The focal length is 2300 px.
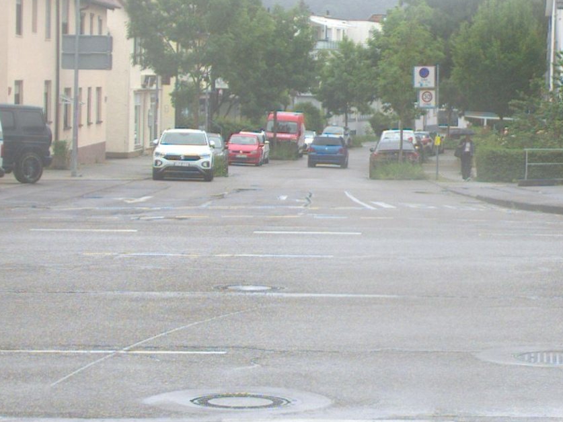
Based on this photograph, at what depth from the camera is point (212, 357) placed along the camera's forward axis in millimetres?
18465

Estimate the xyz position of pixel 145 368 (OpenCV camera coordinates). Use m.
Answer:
(-1.04, 1.21, 17.75)

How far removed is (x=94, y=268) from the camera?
25596mm

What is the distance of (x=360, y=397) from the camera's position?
640 inches

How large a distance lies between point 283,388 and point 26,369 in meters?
2.28

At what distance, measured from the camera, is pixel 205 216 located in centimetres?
3570

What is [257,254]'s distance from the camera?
1082 inches

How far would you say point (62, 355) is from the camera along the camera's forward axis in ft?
61.1

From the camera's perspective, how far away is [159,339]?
63.6 ft

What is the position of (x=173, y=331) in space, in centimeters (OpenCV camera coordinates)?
(-93, 104, 1994)

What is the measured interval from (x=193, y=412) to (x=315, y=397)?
3.60 feet

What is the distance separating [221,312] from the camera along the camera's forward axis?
21252mm

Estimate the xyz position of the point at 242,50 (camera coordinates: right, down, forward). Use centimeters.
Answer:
(-132, -545, 7885)

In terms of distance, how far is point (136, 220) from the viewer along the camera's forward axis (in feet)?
112
